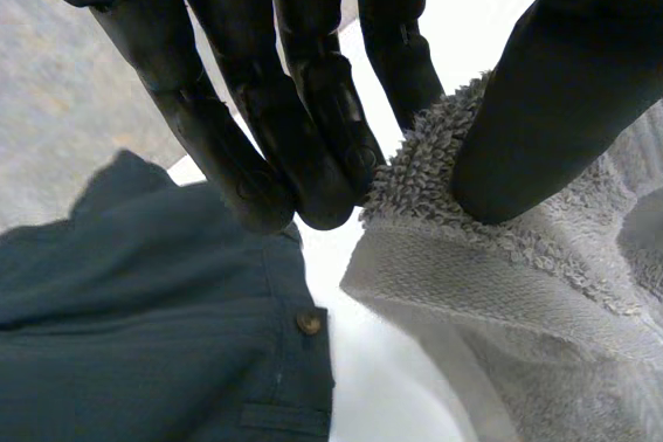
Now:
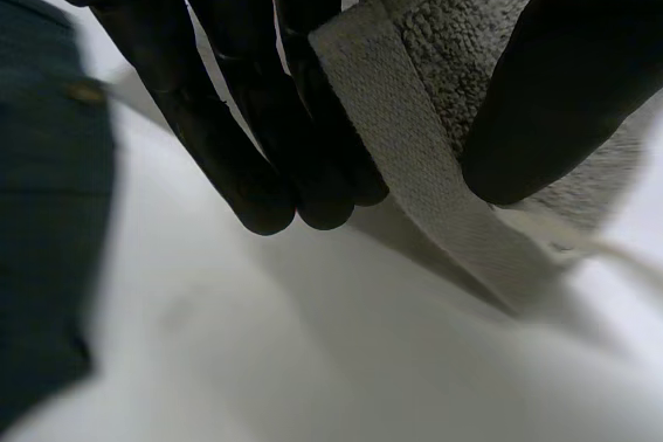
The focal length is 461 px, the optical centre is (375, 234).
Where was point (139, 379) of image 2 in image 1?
out of view
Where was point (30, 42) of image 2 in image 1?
[271, 265]
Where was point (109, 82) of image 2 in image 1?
[325, 309]
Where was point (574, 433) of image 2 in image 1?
out of view
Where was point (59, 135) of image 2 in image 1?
[289, 374]
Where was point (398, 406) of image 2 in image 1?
out of view
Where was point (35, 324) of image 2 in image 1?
out of view
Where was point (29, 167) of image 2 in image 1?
[265, 407]
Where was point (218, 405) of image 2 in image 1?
out of view
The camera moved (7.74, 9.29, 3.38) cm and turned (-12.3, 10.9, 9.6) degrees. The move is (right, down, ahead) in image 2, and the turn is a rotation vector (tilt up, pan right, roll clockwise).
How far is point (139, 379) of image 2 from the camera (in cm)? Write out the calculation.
In image 1: out of view, so can't triangulate
Estimated depth ~ 20.2 cm
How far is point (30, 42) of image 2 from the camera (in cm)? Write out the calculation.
In image 1: (271, 265)
Lens distortion: small
Without the rotation = (271, 265) rotated by (12.3, -10.9, -9.6) degrees = (172, 190)
Parallax in y = 190 - 42 = 148 px
Pixels from centre = 190 - 234 = -44 px
Depth = (focal length * move down - pixels from centre * move ahead) / parallax = (461 * 9.29 - (-44) * 3.38) / 148 = (4282.69 - (-148.72)) / 148 = 4431.41 / 148 = 29.9 cm
